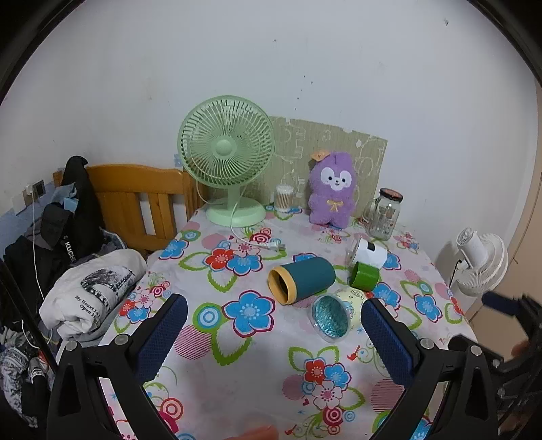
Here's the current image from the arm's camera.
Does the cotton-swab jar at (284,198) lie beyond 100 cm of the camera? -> no
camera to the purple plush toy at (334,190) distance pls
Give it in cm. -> 54.4
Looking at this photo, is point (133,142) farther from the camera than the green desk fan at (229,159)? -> yes
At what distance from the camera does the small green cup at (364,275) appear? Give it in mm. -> 355
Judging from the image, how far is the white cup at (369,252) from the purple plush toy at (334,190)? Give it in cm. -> 22.5
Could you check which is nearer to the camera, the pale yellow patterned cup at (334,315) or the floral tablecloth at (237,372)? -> floral tablecloth
